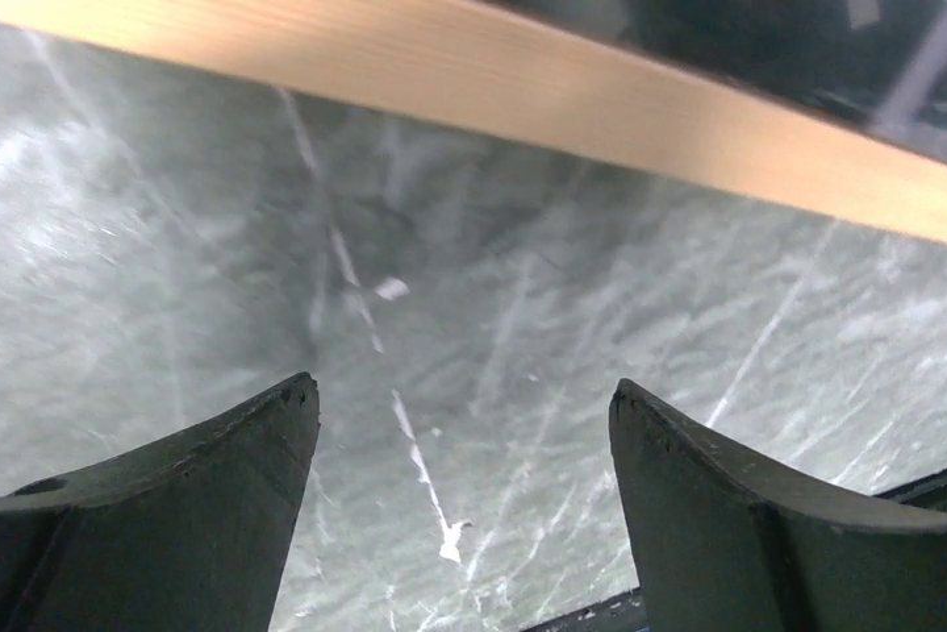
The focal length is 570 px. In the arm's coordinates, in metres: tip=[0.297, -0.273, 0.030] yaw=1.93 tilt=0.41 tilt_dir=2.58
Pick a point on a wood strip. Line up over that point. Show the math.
Wood strip: pixel (451, 62)
Spot straight below the gripper: (444, 342)
Offset right in the picture ~ -0.003 m
Offset up in the picture ~ 0.081 m
Picture right, in the arm's axes = (cos(yaw), sin(yaw)) = (cos(1.93), sin(1.93)) = (-0.352, 0.936)
Picture up, in the arm's axes = (-sin(yaw), cos(yaw)) = (-0.936, -0.352)
Move = offset right * picture right + offset up * picture up = -0.003 * (-0.352, 0.936) + 0.081 * (-0.936, -0.352) = (-0.075, -0.031) m
Goal = tip + move = (0.297, -0.273) + (-0.075, -0.031) = (0.222, -0.304) m
Distance to move = sqrt((-0.075)**2 + (-0.031)**2) = 0.081 m
Lined up before the move (within 0.02 m)? 0.081 >= 0.02, so no
